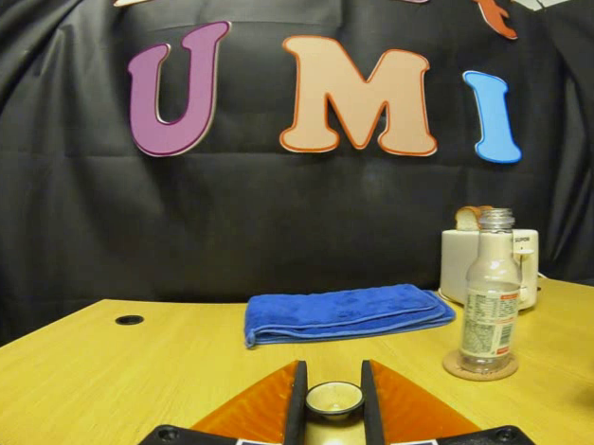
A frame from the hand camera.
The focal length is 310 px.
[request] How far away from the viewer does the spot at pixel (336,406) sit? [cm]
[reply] Its depth is about 10.6 cm.
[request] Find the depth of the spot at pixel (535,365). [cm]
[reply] It's 22.6 cm away.
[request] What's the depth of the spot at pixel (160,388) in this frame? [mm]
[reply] Roughly 254 mm.
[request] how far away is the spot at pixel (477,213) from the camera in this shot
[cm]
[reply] Roughly 51.8 cm from the viewpoint.
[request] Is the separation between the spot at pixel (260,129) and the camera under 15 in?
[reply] No
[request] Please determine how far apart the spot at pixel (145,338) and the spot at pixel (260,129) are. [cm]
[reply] About 49.4 cm apart.
